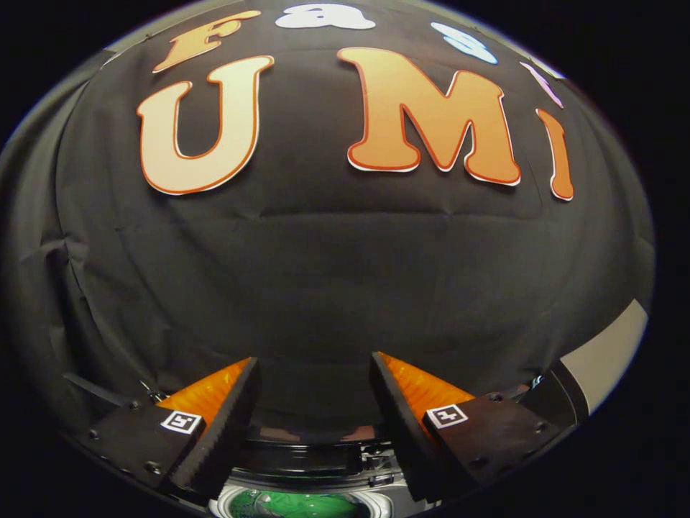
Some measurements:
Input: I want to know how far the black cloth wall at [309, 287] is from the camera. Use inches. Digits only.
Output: 15.3
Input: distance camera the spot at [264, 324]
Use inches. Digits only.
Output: 16.1
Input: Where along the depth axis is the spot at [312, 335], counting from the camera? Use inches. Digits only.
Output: 16.7
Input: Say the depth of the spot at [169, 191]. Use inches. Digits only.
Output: 12.1
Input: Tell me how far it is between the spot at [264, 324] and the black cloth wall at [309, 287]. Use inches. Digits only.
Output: 5.1
